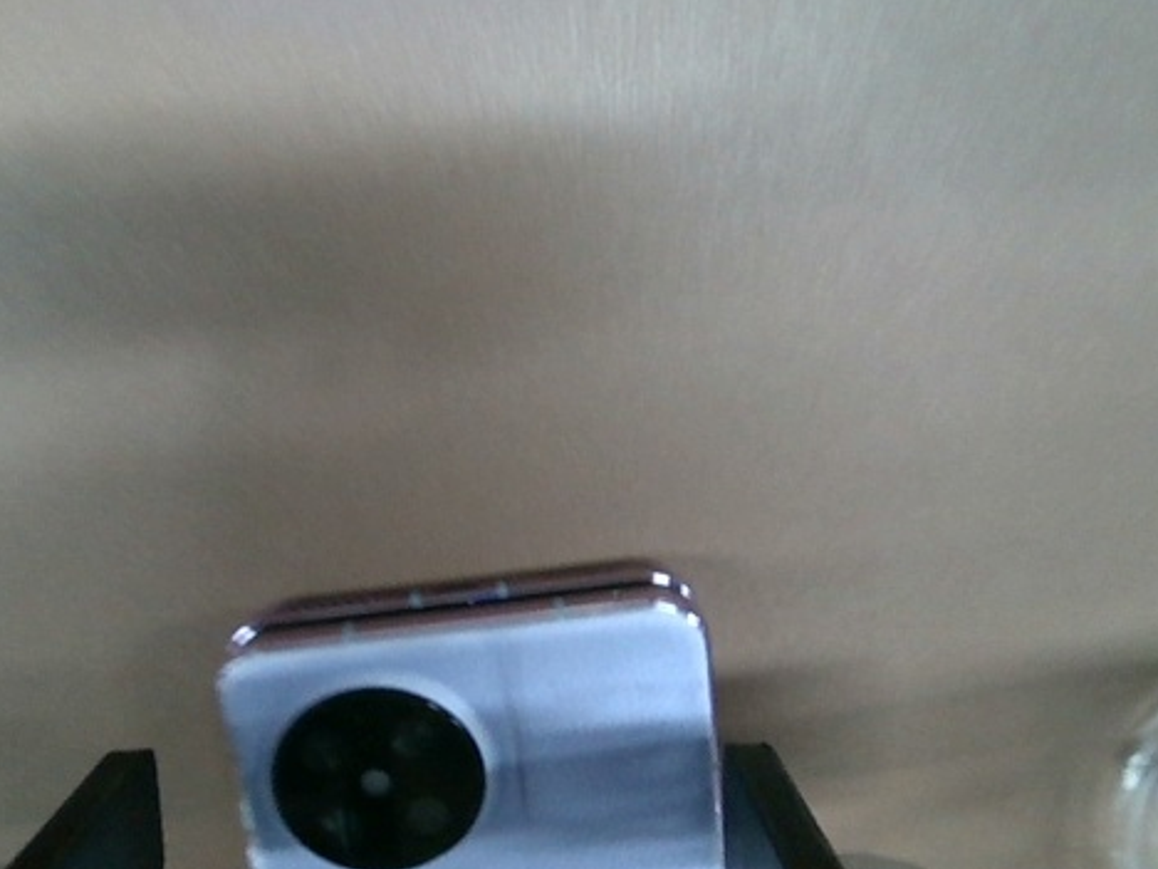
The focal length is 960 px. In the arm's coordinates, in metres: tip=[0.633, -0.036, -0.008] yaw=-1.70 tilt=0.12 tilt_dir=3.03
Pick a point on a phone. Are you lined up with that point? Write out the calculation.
Phone: pixel (481, 758)
Spot straight below the gripper: (442, 763)
Error right in the picture ≈ 0.008 m
Error up in the picture ≈ 0.011 m
Picture right, in the arm's axes = (cos(yaw), sin(yaw)) = (cos(-1.70), sin(-1.70)) = (-0.129, -0.992)
Picture up, in the arm's axes = (-sin(yaw), cos(yaw)) = (0.992, -0.129)
Move = error right × picture right + error up × picture up = 0.008 × (-0.129, -0.992) + 0.011 × (0.992, -0.129) = (0.010, -0.009) m
Target = tip + move = (0.633, -0.036) + (0.010, -0.009) = (0.643, -0.045) m
Distance to move = √(0.010² + (-0.009)²) = 0.013 m
Lined up (within 0.02 m)? 0.013 < 0.02, so yes
